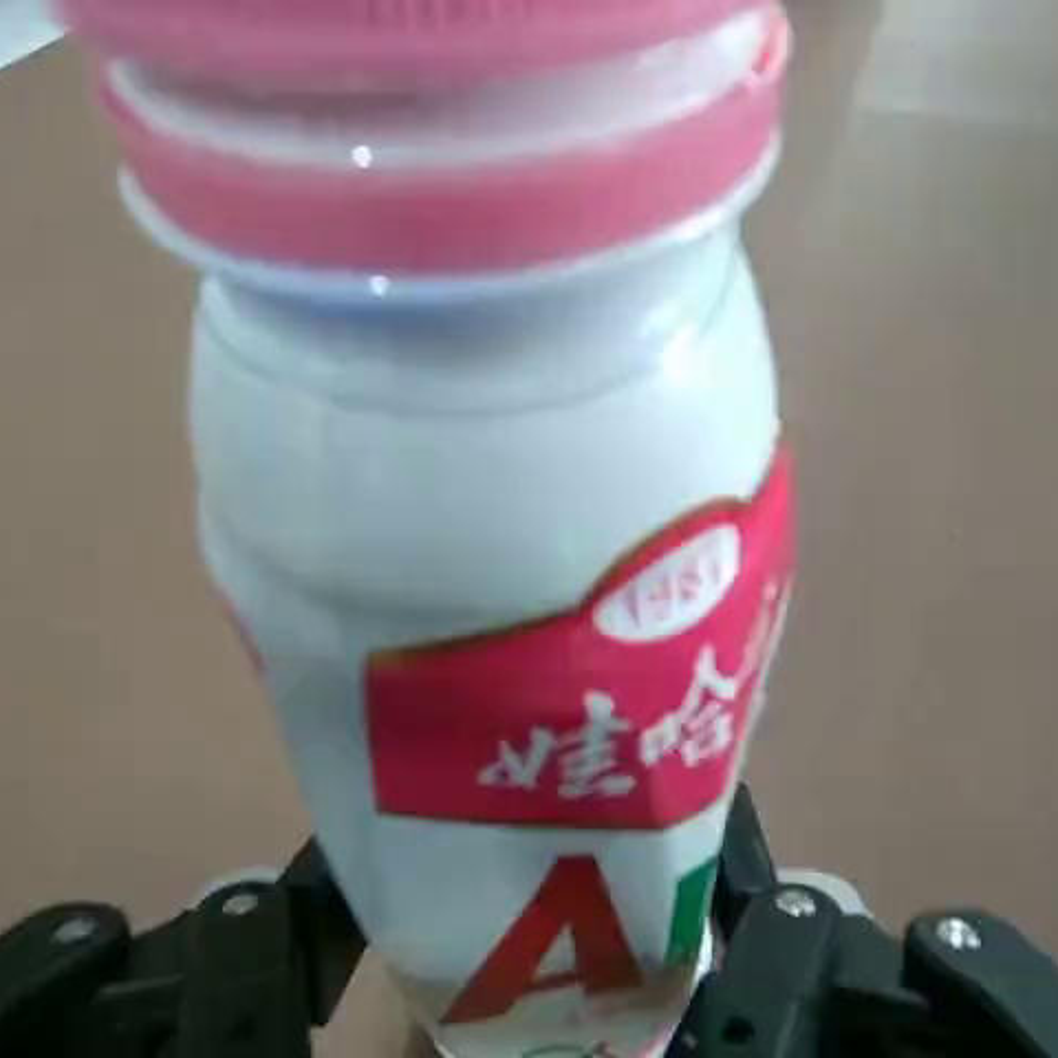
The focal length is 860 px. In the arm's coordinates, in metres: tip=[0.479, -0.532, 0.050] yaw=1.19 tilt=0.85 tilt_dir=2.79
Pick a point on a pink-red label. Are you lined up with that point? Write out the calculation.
Pink-red label: pixel (600, 715)
Where the gripper would land, going straight down: (570, 910)
Error right in the image ≈ 0.012 m
Error up in the image ≈ -0.031 m (measured in the arm's xy plane; from this camera angle, the point appears above the landing spot)
Image right, in the arm's axes = (cos(yaw), sin(yaw)) = (cos(1.19), sin(1.19)) = (0.372, 0.928)
Image up, in the arm's axes = (-sin(yaw), cos(yaw)) = (-0.928, 0.372)
Move = error right · image right + error up · image up = 0.012 · (0.372, 0.928) + (-0.031) · (-0.928, 0.372) = (0.033, 0.000) m
New position = tip + move = (0.479, -0.532) + (0.033, 0.000) = (0.512, -0.532) m
Distance to move = √(0.033² + 0.000²) = 0.033 m
Lined up (within 0.02 m)? 0.033 ≥ 0.02, so no
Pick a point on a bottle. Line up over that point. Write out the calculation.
Bottle: pixel (497, 479)
Where the gripper would land, going straight down: (570, 910)
Error right in the image ≈ 0.007 m (measured in the arm's xy plane; from this camera angle, the point appears left of the landing spot)
Error up in the image ≈ -0.025 m (measured in the arm's xy plane; from this camera angle, the point appears above the landing spot)
Image right, in the arm's axes = (cos(yaw), sin(yaw)) = (cos(1.19), sin(1.19)) = (0.372, 0.928)
Image up, in the arm's axes = (-sin(yaw), cos(yaw)) = (-0.928, 0.372)
Move = error right · image right + error up · image up = 0.007 · (0.372, 0.928) + (-0.025) · (-0.928, 0.372) = (0.026, -0.003) m
New position = tip + move = (0.479, -0.532) + (0.026, -0.003) = (0.505, -0.535) m
Distance to move = √(0.026² + (-0.003)²) = 0.026 m
Lined up already (within 0.02 m)? 0.026 ≥ 0.02, so no
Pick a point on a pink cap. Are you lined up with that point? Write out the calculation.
Pink cap: pixel (296, 42)
Where the gripper would land, going straight down: (570, 910)
Error right in the image ≈ -0.001 m
Error up in the image ≈ -0.016 m (measured in the arm's xy plane; from this camera angle, the point appears above the landing spot)
Image right, in the arm's axes = (cos(yaw), sin(yaw)) = (cos(1.19), sin(1.19)) = (0.372, 0.928)
Image up, in the arm's axes = (-sin(yaw), cos(yaw)) = (-0.928, 0.372)
Move = error right · image right + error up · image up = -0.001 · (0.372, 0.928) + (-0.016) · (-0.928, 0.372) = (0.014, -0.007) m
New position = tip + move = (0.479, -0.532) + (0.014, -0.007) = (0.493, -0.539) m
Distance to move = √(0.014² + (-0.007)²) = 0.016 m
Lined up (within 0.02 m)? 0.016 < 0.02, so yes
